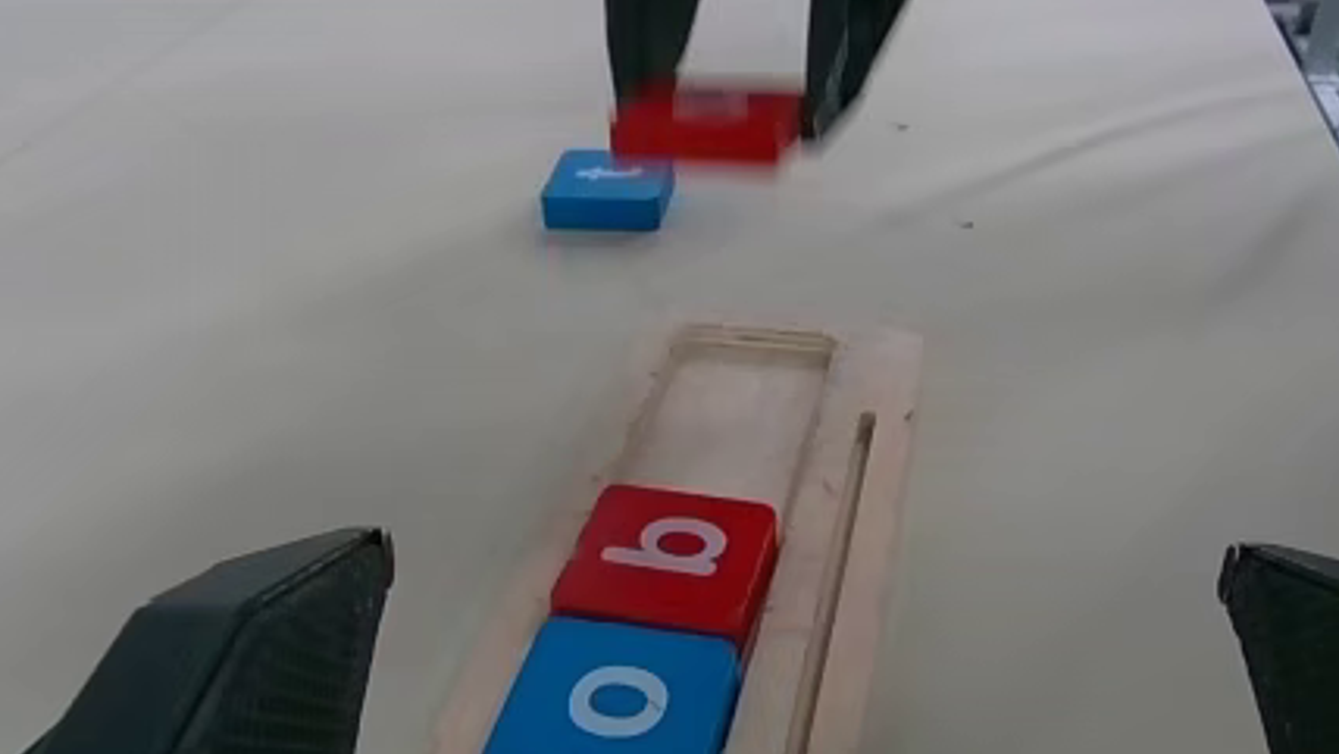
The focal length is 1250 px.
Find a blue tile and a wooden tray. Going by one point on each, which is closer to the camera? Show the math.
Blue tile: at (614, 708), depth ≈ 18.2 cm
Wooden tray: at (789, 420), depth ≈ 26.0 cm
Depths: 18.2 < 26.0
Closer: blue tile
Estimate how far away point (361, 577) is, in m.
0.095
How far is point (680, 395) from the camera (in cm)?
27.1
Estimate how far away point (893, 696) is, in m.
0.203
